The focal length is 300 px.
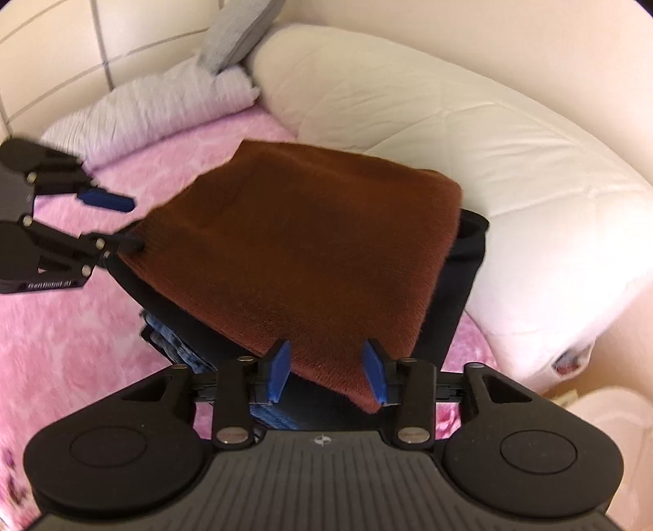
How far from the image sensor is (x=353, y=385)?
162mm

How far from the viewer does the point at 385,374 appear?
95 millimetres

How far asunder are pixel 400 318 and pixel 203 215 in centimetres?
18.2

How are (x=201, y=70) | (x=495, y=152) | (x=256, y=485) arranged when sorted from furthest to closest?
(x=201, y=70) > (x=495, y=152) > (x=256, y=485)

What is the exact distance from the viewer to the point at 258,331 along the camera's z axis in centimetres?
18.3

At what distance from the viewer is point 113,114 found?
2.034ft

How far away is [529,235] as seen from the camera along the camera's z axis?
286mm

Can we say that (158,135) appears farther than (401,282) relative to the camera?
Yes

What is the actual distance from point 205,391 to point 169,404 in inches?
0.80

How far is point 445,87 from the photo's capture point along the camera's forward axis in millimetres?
356

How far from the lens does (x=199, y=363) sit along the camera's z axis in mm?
263

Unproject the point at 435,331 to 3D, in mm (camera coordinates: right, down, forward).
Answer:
(84, 39, 221)

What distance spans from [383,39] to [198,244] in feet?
1.900

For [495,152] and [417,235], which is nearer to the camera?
[417,235]

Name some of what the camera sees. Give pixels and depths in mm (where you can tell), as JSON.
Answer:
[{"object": "tiled wall", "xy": [61, 49]}, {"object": "pink blanket", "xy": [61, 335]}, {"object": "cream leather cushion", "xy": [448, 134], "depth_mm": 350}, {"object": "pale fluffy pillow", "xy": [163, 106], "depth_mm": 670}, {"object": "grey pillow", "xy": [241, 29], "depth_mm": 667}]

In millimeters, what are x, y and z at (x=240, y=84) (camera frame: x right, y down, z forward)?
(-252, -578, 737)

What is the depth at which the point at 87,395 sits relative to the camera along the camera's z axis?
0.321 m

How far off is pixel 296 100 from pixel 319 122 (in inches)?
4.69
